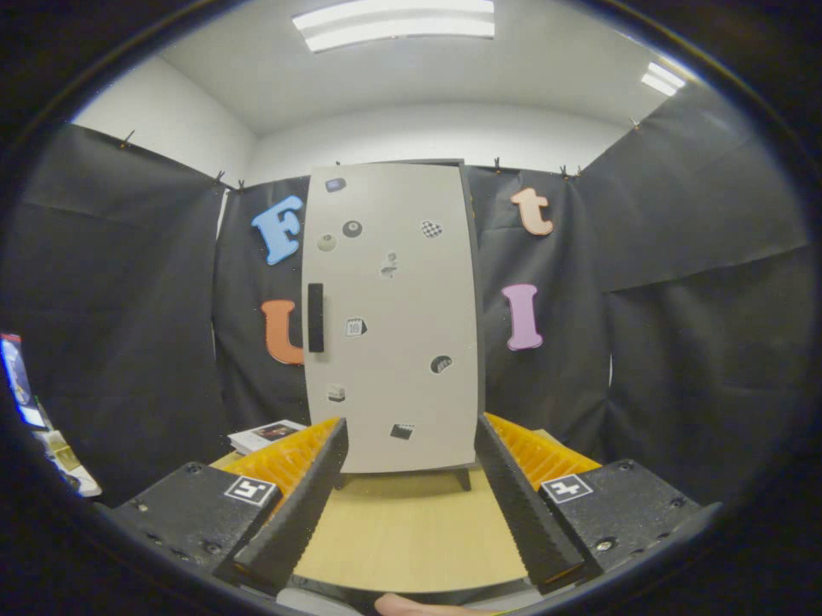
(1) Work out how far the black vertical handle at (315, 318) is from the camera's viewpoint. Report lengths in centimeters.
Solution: around 43.1 centimeters
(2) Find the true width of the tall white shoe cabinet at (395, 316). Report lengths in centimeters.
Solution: around 28.7 centimeters
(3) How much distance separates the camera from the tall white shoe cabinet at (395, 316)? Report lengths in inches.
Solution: around 17.2 inches
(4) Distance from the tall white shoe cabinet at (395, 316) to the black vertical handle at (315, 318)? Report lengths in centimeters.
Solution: around 12.9 centimeters
